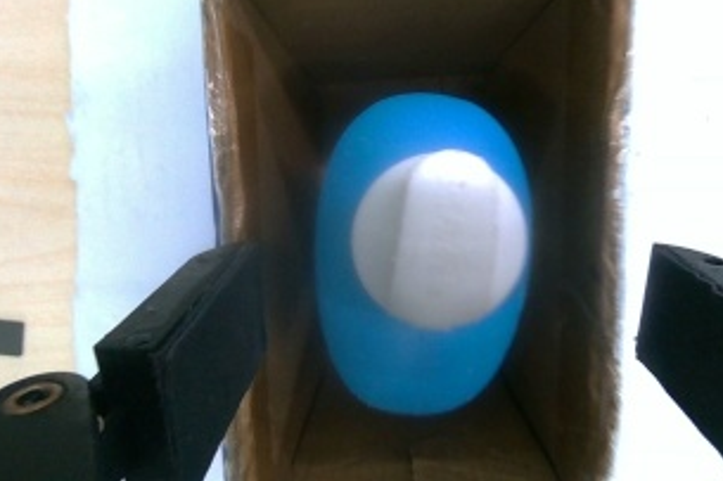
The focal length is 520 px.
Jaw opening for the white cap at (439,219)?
about 0.031 meters
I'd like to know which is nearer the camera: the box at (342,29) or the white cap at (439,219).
the white cap
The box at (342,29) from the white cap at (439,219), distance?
about 0.115 meters
